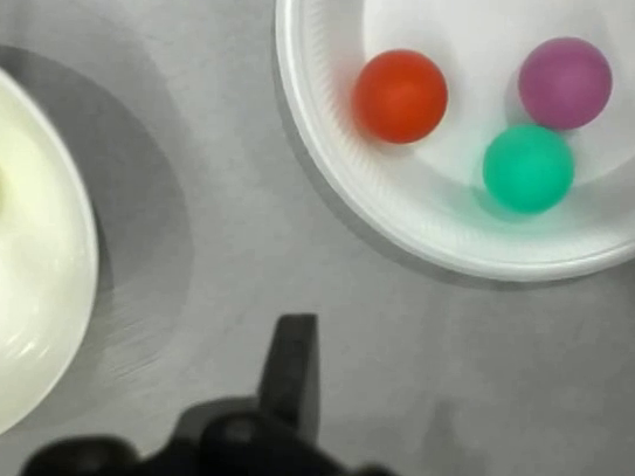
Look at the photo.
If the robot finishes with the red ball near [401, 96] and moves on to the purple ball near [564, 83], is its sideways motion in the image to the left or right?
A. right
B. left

A. right

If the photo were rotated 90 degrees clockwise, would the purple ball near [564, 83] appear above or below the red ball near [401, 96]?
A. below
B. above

A. below

